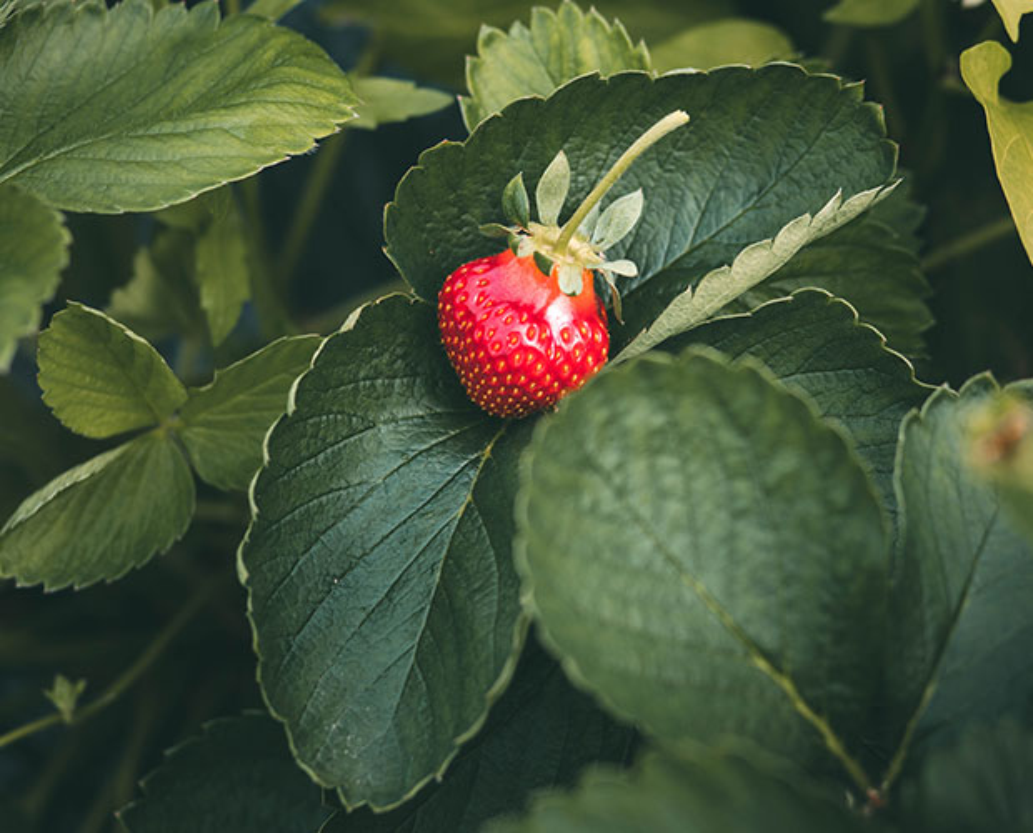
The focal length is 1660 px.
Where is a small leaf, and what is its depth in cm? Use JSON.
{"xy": [708, 557], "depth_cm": 20.4}
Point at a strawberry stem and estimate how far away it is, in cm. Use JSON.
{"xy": [618, 174], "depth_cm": 24.0}
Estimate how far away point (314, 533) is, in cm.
24.1
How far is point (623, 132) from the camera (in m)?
0.26
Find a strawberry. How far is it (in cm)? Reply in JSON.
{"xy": [542, 290], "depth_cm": 25.5}
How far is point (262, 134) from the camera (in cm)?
26.2
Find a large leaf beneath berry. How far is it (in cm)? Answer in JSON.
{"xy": [382, 557], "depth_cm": 24.3}
